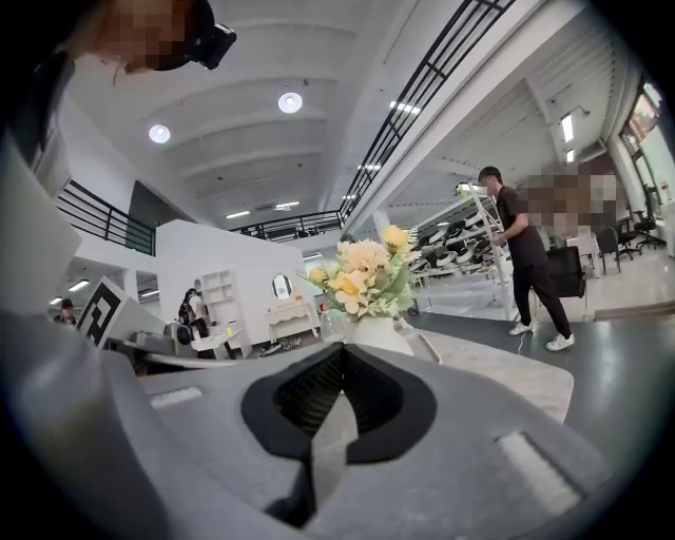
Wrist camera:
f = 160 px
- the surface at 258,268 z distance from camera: 3.64 metres.
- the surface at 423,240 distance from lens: 2.76 metres.
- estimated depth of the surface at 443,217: 2.32 metres.
